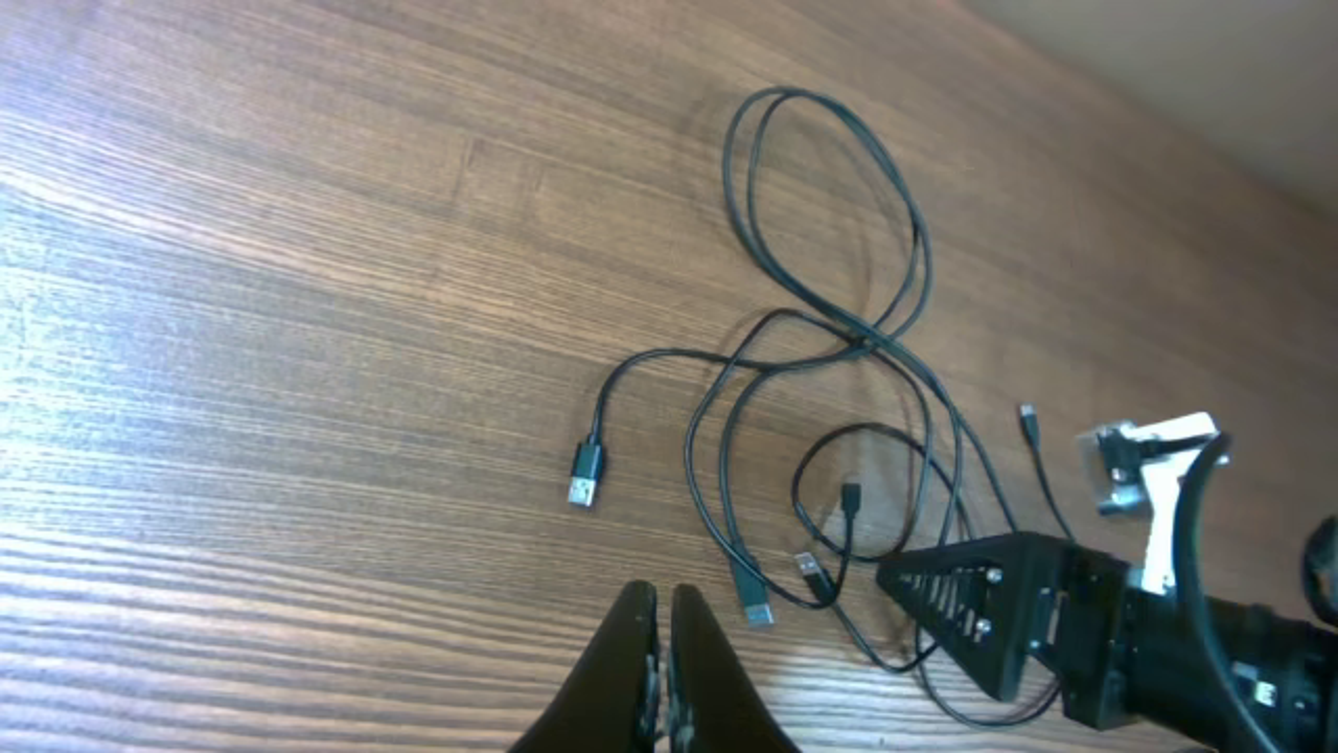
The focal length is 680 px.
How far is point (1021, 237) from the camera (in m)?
0.52
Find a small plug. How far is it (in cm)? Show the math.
Position in the image: (588, 463)
Opposite edges: (581, 505), (593, 437)
Size in the image = √((593 - 581)² + (505 - 437)²) = 69 px
True size ≈ 3.3 cm
Depth = focal length · true size / size in the image = 680 · 3.3 / 69 = 32.5 cm
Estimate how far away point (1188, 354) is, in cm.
58.2
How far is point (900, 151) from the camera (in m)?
0.48
